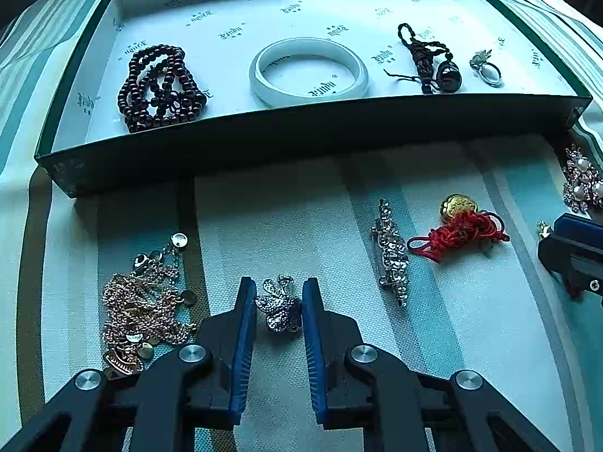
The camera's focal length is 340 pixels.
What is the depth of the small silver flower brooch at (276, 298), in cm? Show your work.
Actual size ~ 2.2 cm
Opposite edges: (270, 278), (288, 332)
Size in the image = sqrt((288 - 270)**2 + (332 - 278)**2) = 57 px
Depth = focal length * actual size / size in the image = 340 * 2.2 / 57 = 13.1 cm
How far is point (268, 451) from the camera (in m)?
0.098
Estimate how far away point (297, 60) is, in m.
0.202
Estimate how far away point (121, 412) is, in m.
0.062
